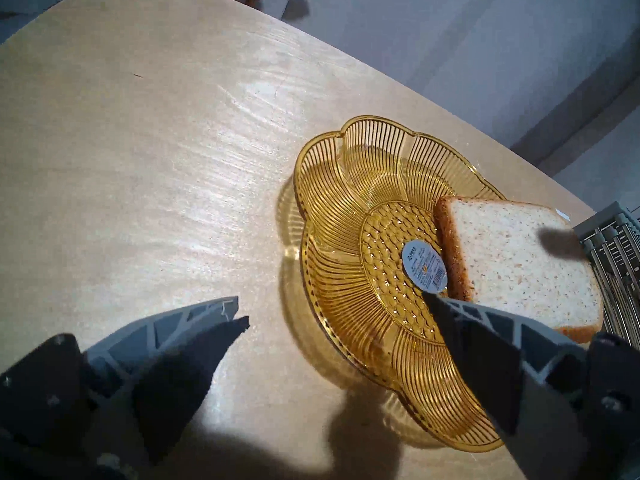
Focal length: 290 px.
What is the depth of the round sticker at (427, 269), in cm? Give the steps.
True size ~ 4.0 cm
Edge pixels: (407, 242), (442, 290)
Apparent size = sqrt((442 - 407)**2 + (290 - 242)**2) = 59 px
Distance = focal length * true size / apparent size = 290 * 4.0 / 59 = 19.7 cm
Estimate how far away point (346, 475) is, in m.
0.111
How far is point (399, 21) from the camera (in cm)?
139.5
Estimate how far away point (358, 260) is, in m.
0.177
